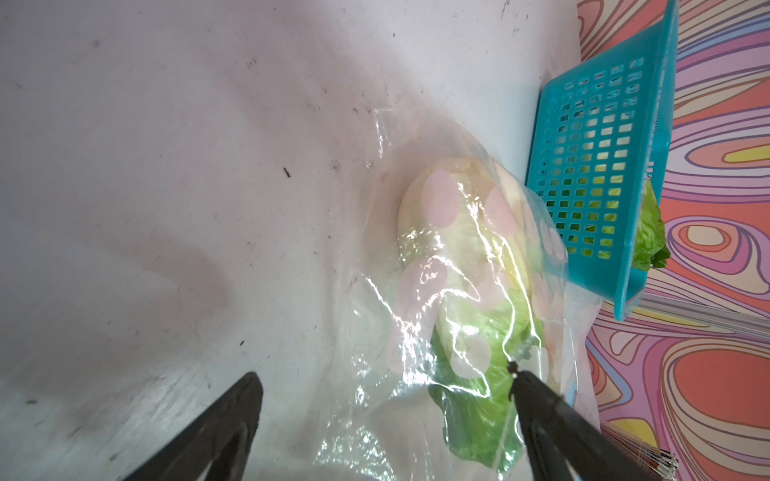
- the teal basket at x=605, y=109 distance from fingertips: 30.3 cm
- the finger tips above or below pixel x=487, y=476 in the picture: above
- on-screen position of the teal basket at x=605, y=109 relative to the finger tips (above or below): above
